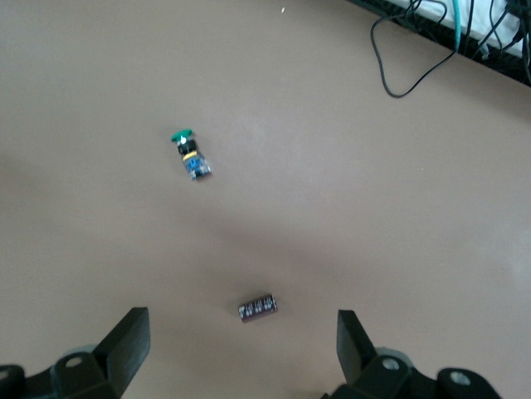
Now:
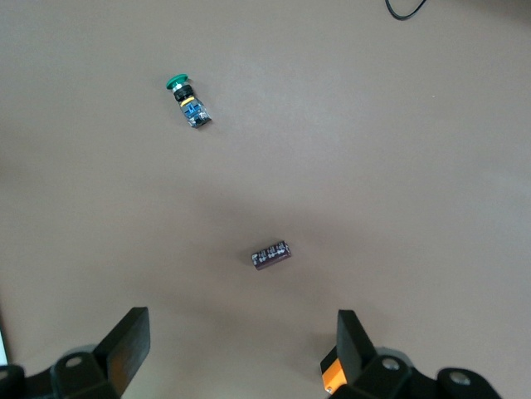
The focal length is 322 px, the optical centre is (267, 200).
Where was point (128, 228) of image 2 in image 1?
[118, 270]
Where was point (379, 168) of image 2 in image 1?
[368, 231]
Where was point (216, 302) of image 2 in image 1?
[200, 351]
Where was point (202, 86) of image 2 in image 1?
[204, 141]
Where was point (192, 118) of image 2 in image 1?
[192, 171]
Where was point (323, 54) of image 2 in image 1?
[321, 121]
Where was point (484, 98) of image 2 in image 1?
[467, 174]
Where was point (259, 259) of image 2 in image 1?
[246, 313]
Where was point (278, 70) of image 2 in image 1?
[278, 132]
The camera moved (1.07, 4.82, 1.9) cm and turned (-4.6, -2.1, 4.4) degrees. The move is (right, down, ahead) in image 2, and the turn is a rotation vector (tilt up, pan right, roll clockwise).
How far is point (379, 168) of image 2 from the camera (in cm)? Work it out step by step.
Same point in image 1: (368, 231)
Lens distortion: small
With the camera's turn undone = (368, 231) rotated by (4.6, 2.1, -4.4) degrees = (382, 197)
Disparity in y = 197 - 168 = 29 px
Pixels from centre = 197 - 200 = -3 px
Depth = (focal length × move down - pixels from centre × move ahead) / disparity = (322 × 4.82 - (-3) × 1.9) / 29 = (1552.04 - (-5.7)) / 29 = 1557.74 / 29 = 53.7 cm
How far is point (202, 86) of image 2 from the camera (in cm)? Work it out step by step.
Same point in image 1: (204, 141)
Lens distortion: small
With the camera's turn undone = (204, 141) rotated by (4.6, 2.1, -4.4) degrees = (210, 119)
Disparity in y = 119 - 86 = 33 px
Pixels from centre = 119 - 200 = -81 px
Depth = (focal length × move down - pixels from centre × move ahead) / disparity = (322 × 4.82 - (-81) × 1.9) / 33 = (1552.04 - (-153.9)) / 33 = 1705.94 / 33 = 51.7 cm
